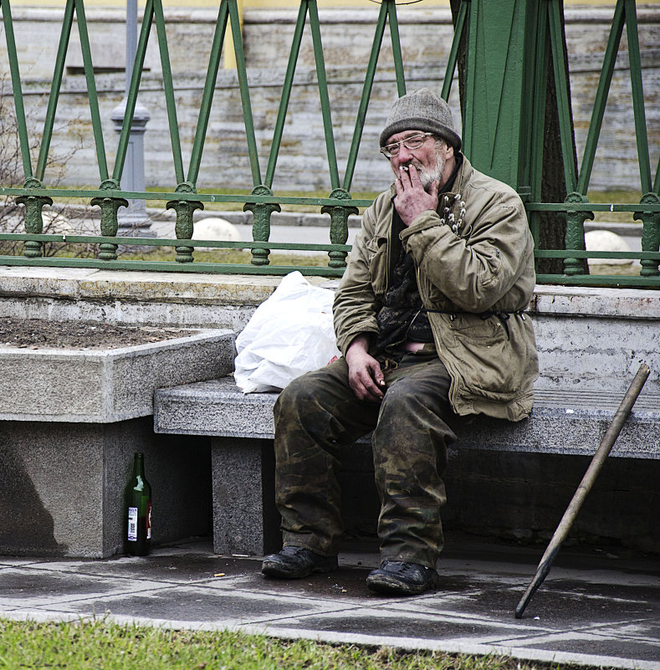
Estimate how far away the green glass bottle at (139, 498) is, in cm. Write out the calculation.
Edges: (138, 453), (137, 556)
True span ≈ 39.8 cm
Span in pixels = √((138 − 137)² + (556 − 453)²) = 103 px
Focal length ≈ 2250 px
Distance from the camera = focal length × true span / span in pixels = 2250 × 39.8 / 103 = 869.4 cm
